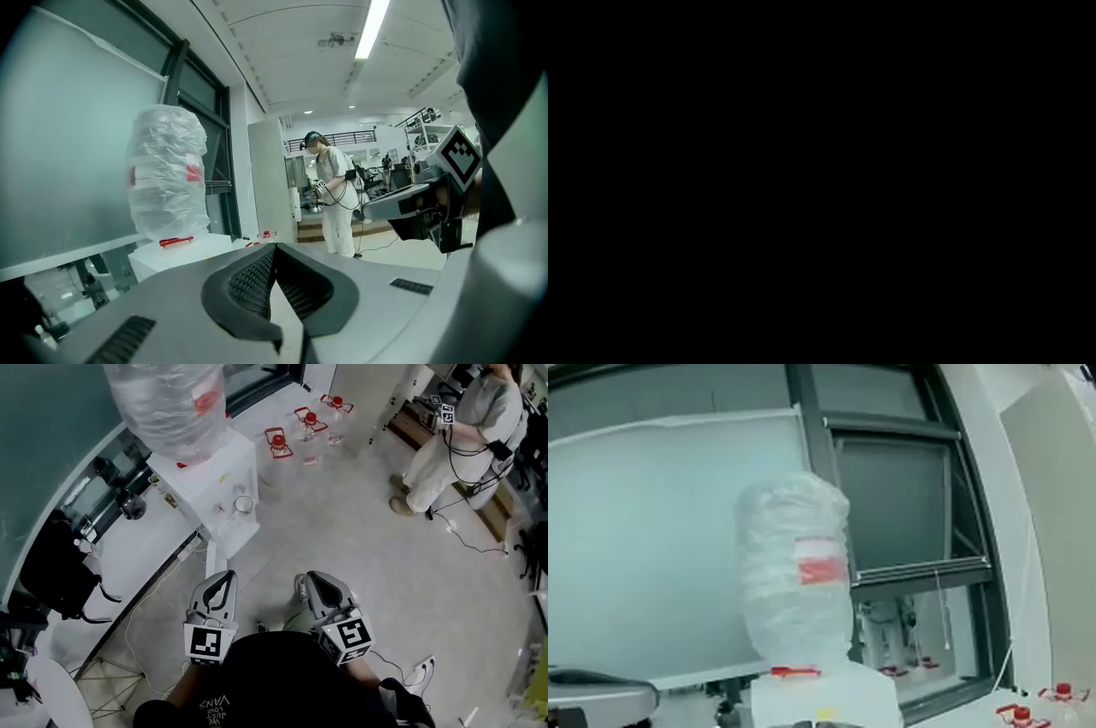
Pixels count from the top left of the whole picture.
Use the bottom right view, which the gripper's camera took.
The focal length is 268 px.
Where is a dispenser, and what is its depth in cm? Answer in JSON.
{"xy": [827, 695], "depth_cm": 52.6}
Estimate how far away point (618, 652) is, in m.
1.041
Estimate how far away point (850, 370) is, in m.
1.528
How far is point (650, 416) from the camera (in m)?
1.216
